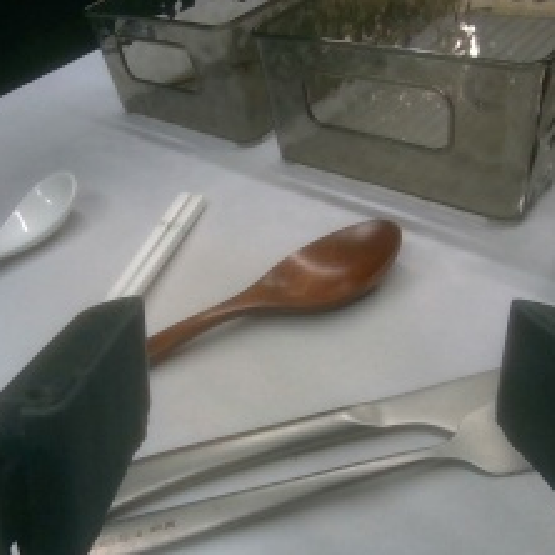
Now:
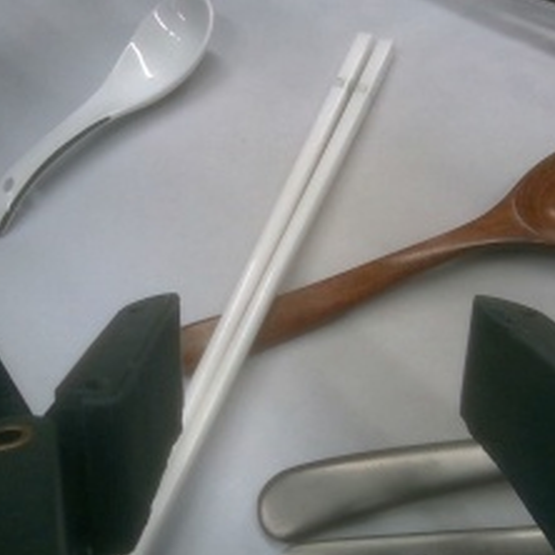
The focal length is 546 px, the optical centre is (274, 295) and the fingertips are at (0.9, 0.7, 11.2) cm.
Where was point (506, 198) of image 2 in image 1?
[260, 280]
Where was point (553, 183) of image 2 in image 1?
[294, 269]
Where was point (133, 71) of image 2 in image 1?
[15, 228]
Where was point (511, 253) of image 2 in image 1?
[263, 318]
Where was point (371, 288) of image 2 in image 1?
[168, 348]
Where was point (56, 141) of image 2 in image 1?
out of view
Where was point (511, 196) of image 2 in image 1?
[264, 278]
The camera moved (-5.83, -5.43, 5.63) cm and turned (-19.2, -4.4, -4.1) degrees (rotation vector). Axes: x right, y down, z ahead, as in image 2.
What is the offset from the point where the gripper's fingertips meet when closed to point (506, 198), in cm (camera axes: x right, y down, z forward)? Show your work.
In image 1: (260, 280)
Lens distortion: small
Without the rotation = (260, 280) rotated by (19.2, 4.4, 4.1) degrees = (311, 88)
Shift in x = 311 - 506 = -195 px
Pixels from centre = 311 - 274 = 37 px
Depth = (focal length * move right - pixels from centre * move ahead) / shift = (546 * (-5.83) - 37 * 5.63) / (-195) = (-3183.18 - 208.31) / (-195) = -3391.49 / (-195) = 17.4 cm
Right of the camera = (x - centre x) * depth / focal length = (506 - 274) * 17.4 / 546 = 7.4 cm
Down from the camera = (y - centre y) * depth / focal length = (198 - 295) * 17.4 / 546 = -3.1 cm
From the fingertips = (right, down, depth) - fingertips = (7.4, -3.1, 17.4) - (0.9, 0.7, 11.2) = (6.5, -3.8, 6.2) cm
Is that point where the fingertips would close? no
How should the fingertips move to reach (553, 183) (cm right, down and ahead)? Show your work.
In image 1: (294, 269)
Lens distortion: small
Without the rotation = (294, 269) rotated by (19.2, 4.4, 4.1) degrees = (349, 78)
Shift in x = 349 - 553 = -204 px
Pixels from centre = 349 - 274 = 75 px
Depth = (focal length * move right - pixels from centre * move ahead) / shift = (546 * (-5.83) - 75 * 5.63) / (-204) = (-3183.18 - 422.25) / (-204) = -3605.43 / (-204) = 17.7 cm
Right of the camera = (x - centre x) * depth / focal length = (553 - 274) * 17.7 / 546 = 9.0 cm
Down from the camera = (y - centre y) * depth / focal length = (183 - 295) * 17.7 / 546 = -3.6 cm
From the fingertips = (right, down, depth) - fingertips = (9.0, -3.6, 17.7) - (0.9, 0.7, 11.2) = (8.1, -4.3, 6.5) cm
Is that point where the fingertips would close? no
